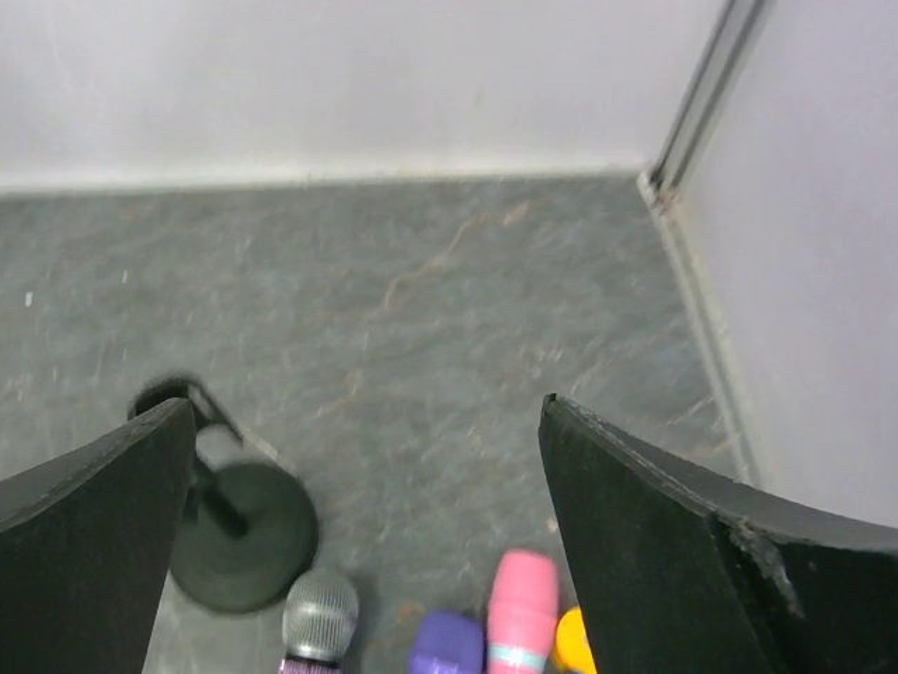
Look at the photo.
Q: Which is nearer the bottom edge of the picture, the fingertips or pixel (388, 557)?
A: pixel (388, 557)
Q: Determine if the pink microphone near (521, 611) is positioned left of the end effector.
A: nope
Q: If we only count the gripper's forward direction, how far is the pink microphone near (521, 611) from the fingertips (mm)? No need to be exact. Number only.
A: 27
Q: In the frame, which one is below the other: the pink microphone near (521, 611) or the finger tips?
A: the pink microphone near (521, 611)
